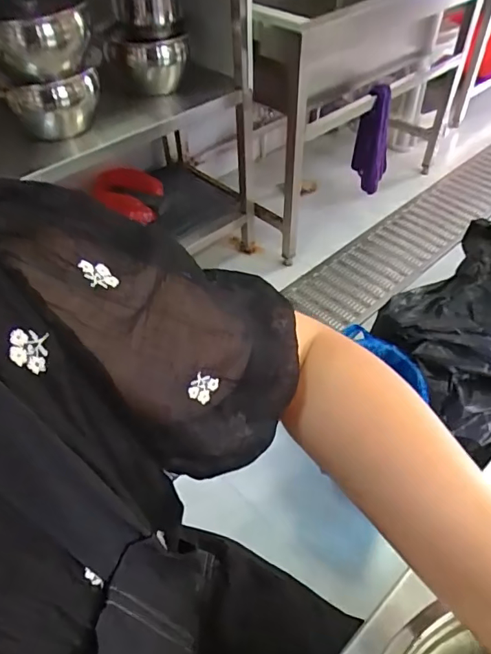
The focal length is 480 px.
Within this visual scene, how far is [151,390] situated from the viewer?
229mm

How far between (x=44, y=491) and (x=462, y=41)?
251.0cm

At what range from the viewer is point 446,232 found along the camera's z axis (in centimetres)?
191.4

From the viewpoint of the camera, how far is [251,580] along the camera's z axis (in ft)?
1.73

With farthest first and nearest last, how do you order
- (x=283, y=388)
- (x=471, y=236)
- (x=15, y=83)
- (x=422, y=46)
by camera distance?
(x=422, y=46)
(x=471, y=236)
(x=15, y=83)
(x=283, y=388)

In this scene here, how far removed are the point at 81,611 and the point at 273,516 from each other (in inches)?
44.21

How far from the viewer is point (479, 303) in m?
1.24

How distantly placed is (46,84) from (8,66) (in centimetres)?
7.9

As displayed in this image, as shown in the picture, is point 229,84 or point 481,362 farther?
point 229,84

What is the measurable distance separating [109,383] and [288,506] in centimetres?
113.5

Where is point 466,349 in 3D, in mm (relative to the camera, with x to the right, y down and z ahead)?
(530, 56, 1151)

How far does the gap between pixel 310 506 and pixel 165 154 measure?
1.34m

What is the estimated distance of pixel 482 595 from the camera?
22.1 centimetres

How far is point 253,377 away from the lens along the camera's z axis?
264 mm

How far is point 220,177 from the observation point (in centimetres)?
197.3

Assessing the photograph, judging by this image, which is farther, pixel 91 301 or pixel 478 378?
pixel 478 378

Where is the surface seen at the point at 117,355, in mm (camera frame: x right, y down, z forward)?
(-57, 13, 214)

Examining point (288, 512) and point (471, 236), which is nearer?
point (288, 512)

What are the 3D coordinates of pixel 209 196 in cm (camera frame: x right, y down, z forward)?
(-13.1, -47.9, 176.3)

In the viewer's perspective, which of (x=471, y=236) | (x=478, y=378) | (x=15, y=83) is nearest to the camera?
(x=15, y=83)

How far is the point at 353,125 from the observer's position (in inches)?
94.04

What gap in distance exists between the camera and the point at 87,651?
0.20m
